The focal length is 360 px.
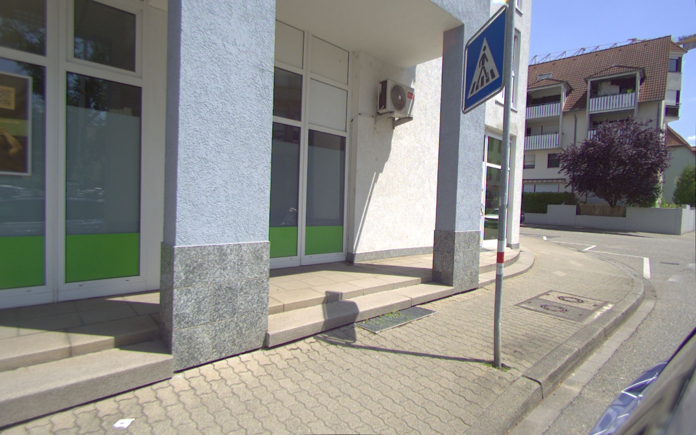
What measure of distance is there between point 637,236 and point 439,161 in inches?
803

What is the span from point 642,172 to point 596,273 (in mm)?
22942

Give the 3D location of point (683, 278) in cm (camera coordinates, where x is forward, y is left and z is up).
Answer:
(789, -747, -139)

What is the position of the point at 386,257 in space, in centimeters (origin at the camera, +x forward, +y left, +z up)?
(695, -84, -82)

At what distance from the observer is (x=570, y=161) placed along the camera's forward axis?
1058 inches

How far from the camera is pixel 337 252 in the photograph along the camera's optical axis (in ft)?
21.0

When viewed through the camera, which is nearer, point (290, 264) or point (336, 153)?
point (290, 264)

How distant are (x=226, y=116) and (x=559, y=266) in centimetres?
820

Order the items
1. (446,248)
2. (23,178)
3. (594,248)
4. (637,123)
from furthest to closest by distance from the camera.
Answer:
(637,123)
(594,248)
(446,248)
(23,178)

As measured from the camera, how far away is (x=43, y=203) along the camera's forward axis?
3393mm

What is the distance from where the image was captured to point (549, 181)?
31998mm

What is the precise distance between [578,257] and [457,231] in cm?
723

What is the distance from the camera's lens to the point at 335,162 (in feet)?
20.5

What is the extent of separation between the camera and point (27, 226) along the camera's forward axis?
3.33m

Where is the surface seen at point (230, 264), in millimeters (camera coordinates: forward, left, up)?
(4977, 1563, -681)

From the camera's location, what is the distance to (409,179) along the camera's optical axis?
741cm

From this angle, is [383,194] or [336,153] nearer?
[336,153]

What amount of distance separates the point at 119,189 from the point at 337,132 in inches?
138

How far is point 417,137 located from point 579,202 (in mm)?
29408

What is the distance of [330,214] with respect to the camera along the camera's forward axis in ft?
20.5

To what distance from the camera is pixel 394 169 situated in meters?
7.08

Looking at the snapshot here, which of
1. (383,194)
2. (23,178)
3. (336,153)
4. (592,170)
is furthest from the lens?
(592,170)

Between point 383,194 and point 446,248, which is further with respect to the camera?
point 383,194
